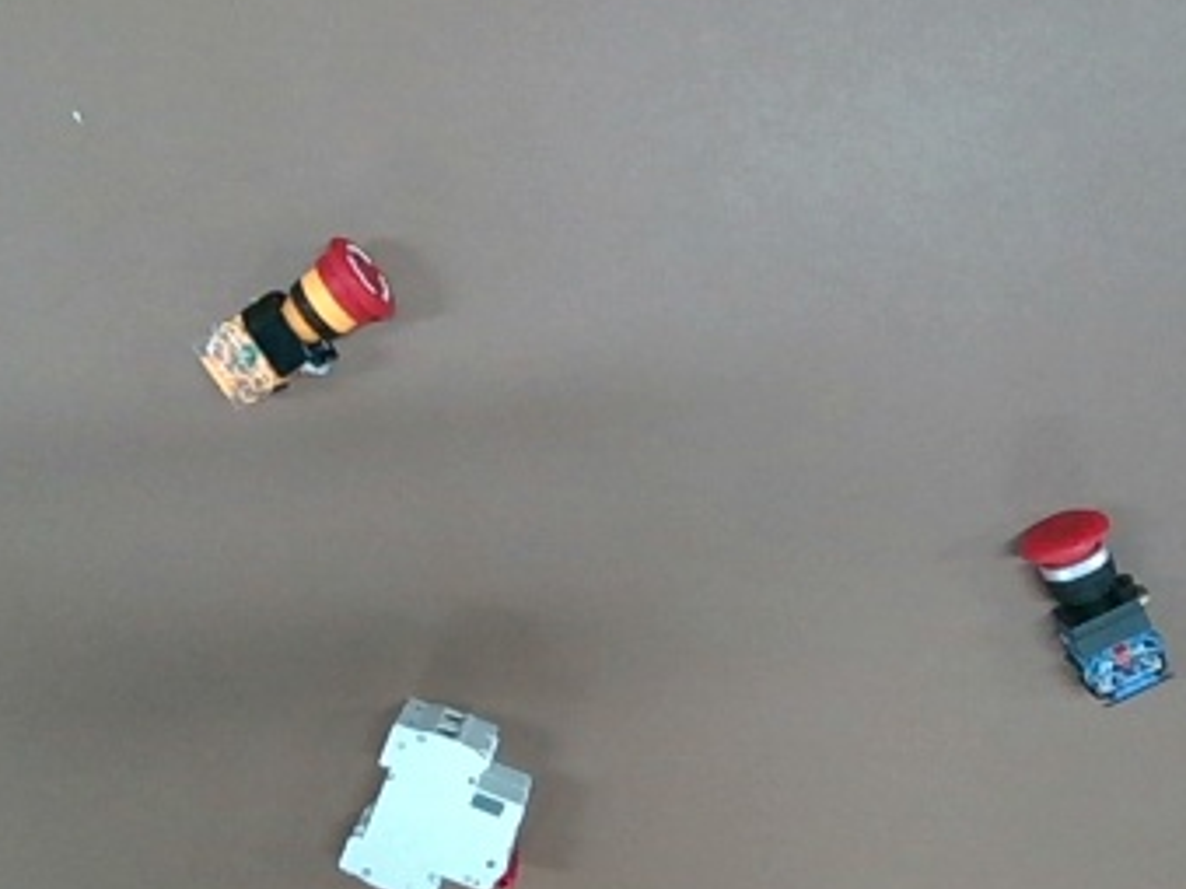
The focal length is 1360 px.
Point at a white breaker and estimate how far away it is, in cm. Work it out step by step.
Pixel: (442, 820)
Endpoints: (383, 785), (517, 837)
Apparent size = √((517 - 383)² + (837 - 785)²) = 144 px
Real size ≈ 6.1 cm
Depth = focal length × real size / apparent size = 1360 × 6.1 / 144 = 57.6 cm
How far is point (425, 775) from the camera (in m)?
0.578
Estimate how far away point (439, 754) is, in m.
0.576
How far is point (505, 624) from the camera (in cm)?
60.3
